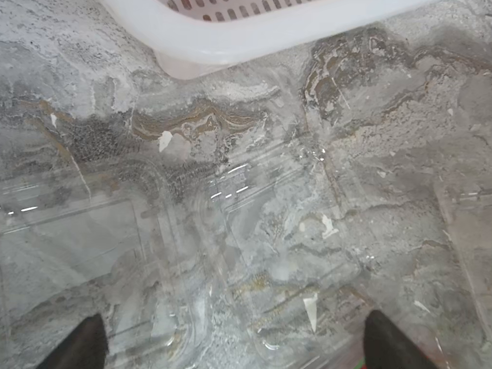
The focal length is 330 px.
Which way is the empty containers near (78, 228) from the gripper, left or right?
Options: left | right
left
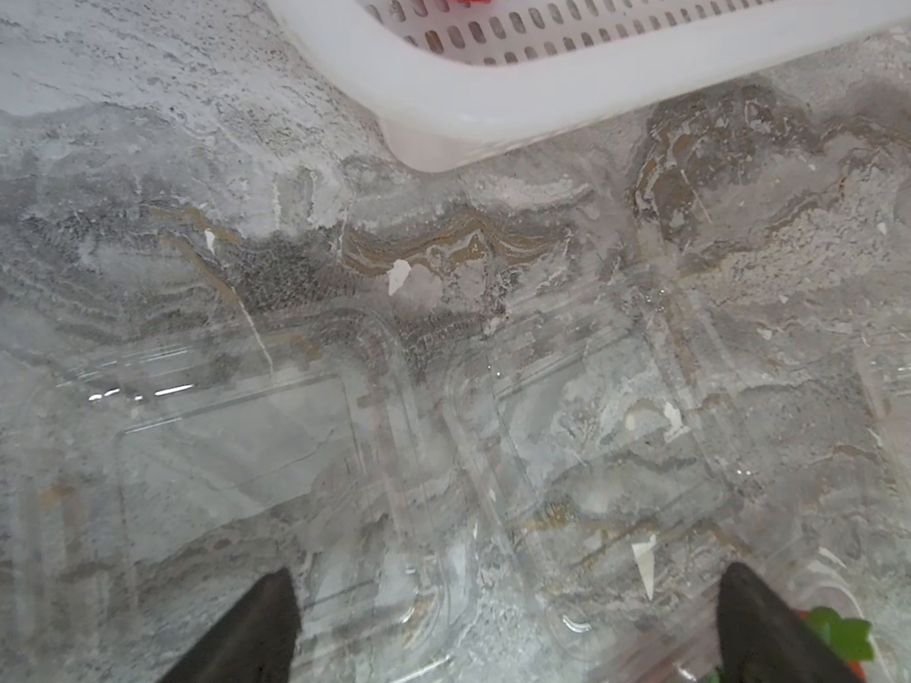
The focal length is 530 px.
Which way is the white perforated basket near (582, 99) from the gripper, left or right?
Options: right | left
right
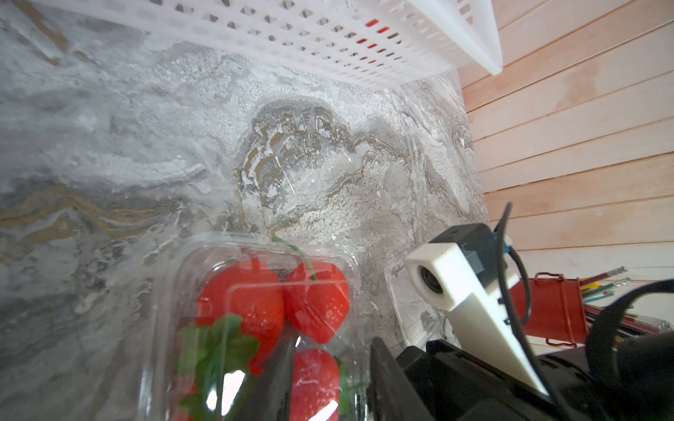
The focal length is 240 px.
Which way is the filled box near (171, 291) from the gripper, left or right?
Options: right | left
left
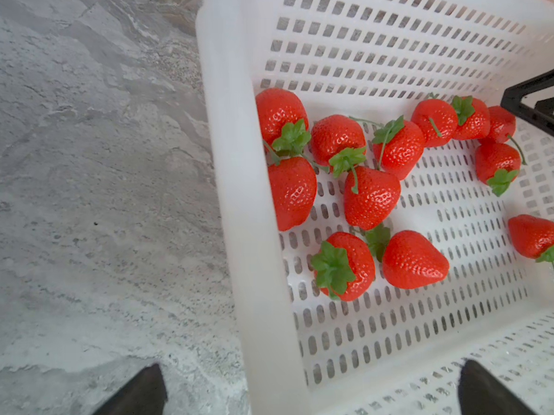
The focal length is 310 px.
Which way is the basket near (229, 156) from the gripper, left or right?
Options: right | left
left
